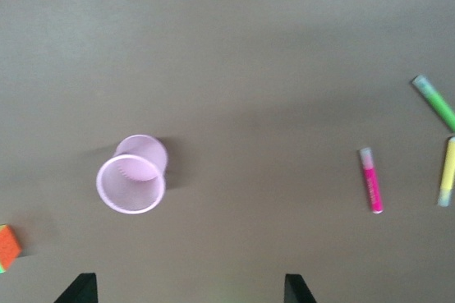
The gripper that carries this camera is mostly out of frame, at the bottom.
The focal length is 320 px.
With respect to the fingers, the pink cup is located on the left.
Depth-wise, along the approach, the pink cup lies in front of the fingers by 0.347 m.
